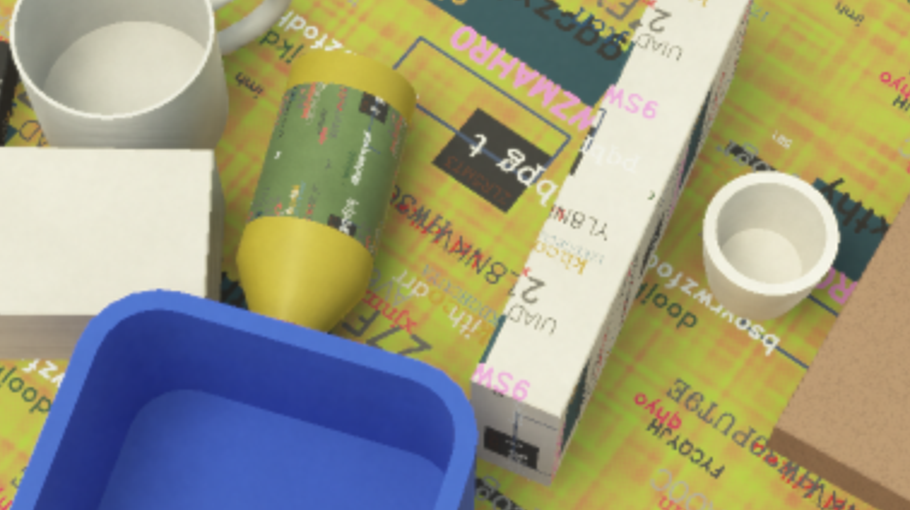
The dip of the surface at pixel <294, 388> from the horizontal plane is 90 deg.
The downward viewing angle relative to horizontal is 66 deg.
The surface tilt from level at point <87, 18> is 89 deg.
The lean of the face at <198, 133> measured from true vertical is 1 deg.
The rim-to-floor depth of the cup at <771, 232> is 3.4 centimetres.
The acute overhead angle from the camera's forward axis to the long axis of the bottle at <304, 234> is 12 deg.
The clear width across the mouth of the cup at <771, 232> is 4.5 centimetres.
